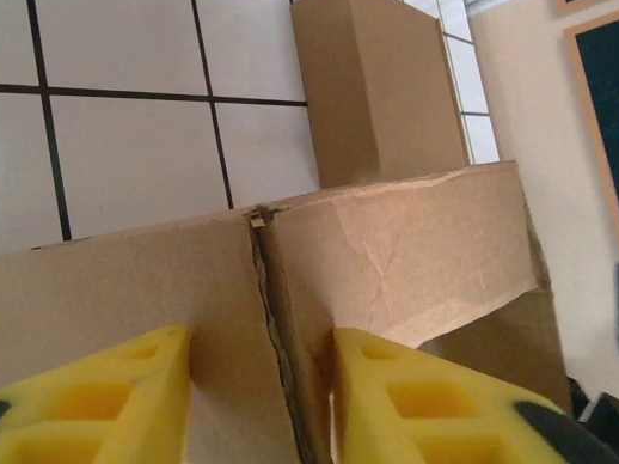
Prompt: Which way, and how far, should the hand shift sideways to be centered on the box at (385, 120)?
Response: Right by 90 mm

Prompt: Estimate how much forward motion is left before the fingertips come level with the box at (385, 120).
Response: 238 mm

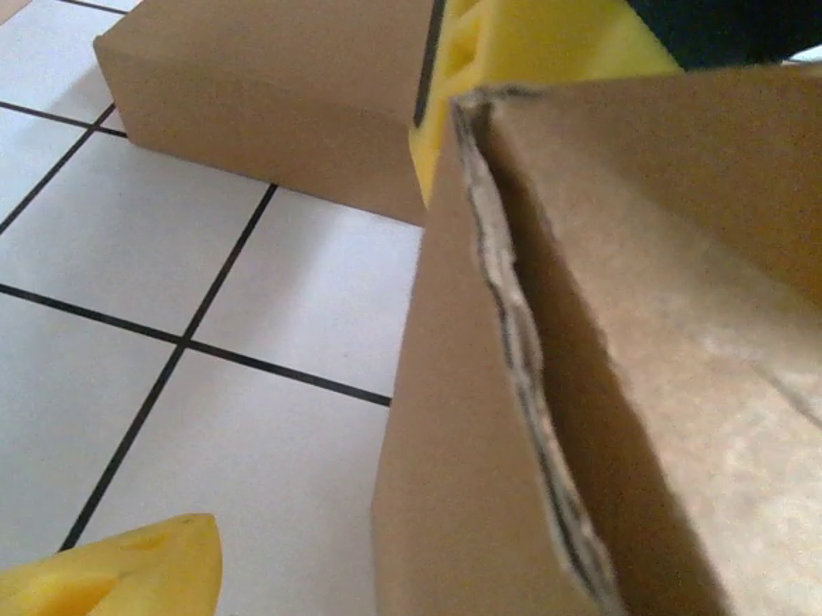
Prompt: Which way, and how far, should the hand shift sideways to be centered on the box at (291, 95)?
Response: Left by 33 mm

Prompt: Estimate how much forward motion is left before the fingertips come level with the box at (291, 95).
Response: 168 mm

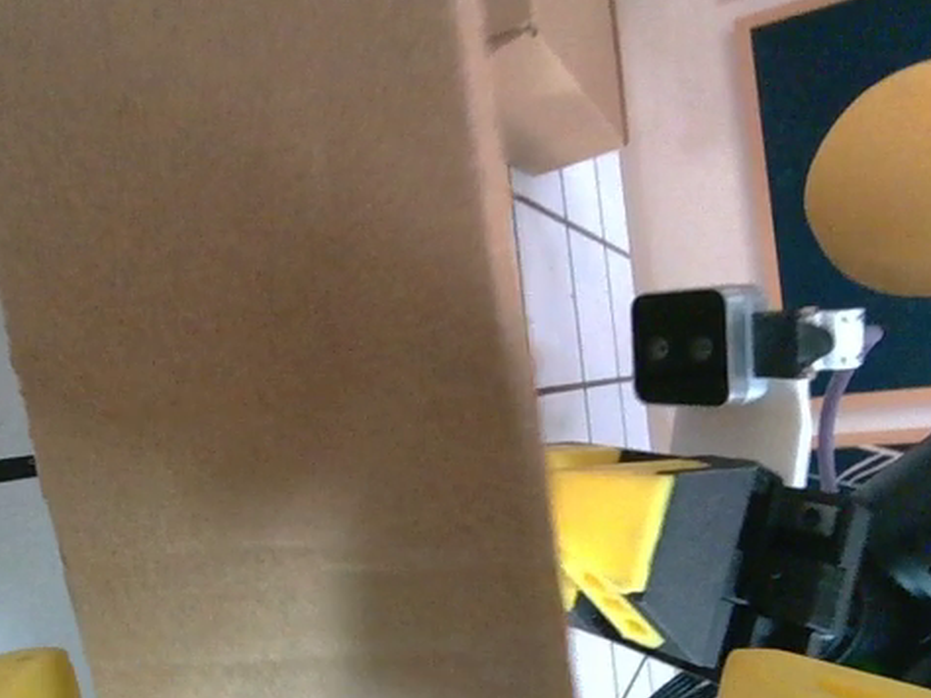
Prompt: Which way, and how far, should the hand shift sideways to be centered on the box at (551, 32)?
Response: Right by 58 mm

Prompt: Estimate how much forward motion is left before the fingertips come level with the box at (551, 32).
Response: 244 mm

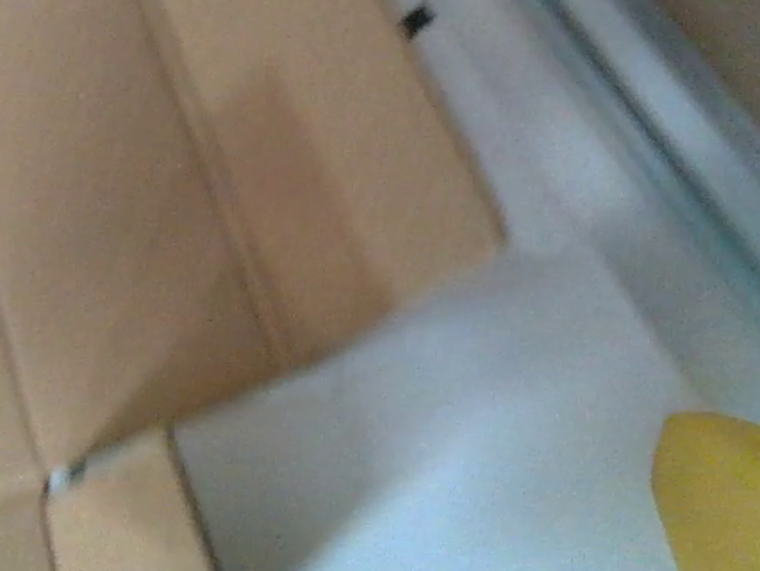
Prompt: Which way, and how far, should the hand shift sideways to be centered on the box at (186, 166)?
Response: Left by 21 mm

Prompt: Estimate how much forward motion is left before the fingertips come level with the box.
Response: 46 mm

